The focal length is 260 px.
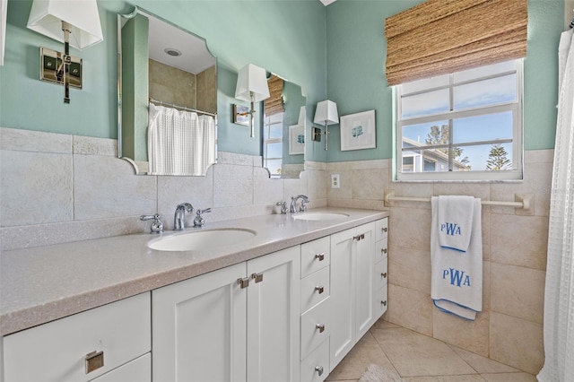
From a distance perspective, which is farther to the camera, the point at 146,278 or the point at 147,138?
the point at 147,138

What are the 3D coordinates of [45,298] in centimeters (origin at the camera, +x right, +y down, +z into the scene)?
(-48, 21, 51)

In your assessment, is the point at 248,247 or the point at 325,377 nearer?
the point at 248,247

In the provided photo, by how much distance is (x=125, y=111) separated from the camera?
114 centimetres

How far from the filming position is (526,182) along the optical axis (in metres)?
1.51

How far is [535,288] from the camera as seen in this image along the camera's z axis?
1.51 m

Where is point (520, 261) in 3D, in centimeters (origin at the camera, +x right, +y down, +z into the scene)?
(139, 42, 155)

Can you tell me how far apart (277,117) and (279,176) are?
1.42ft

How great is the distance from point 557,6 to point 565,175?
93 cm

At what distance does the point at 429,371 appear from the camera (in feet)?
5.06

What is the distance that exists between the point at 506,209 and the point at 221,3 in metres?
2.11

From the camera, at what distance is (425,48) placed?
182 centimetres

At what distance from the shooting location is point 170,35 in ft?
4.27

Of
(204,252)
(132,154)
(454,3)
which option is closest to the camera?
(204,252)

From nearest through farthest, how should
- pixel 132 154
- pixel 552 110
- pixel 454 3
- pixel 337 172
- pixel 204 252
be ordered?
pixel 204 252 → pixel 132 154 → pixel 552 110 → pixel 454 3 → pixel 337 172

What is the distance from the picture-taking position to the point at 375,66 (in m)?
2.11

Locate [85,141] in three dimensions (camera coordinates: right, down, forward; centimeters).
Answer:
(-80, -20, 104)

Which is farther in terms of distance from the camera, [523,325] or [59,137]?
[523,325]

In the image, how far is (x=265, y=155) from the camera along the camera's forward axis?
1.81 metres

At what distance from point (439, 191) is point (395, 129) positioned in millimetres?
585

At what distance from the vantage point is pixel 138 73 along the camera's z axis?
118 cm

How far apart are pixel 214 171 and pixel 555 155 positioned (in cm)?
182

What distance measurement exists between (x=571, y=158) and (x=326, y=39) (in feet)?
6.58
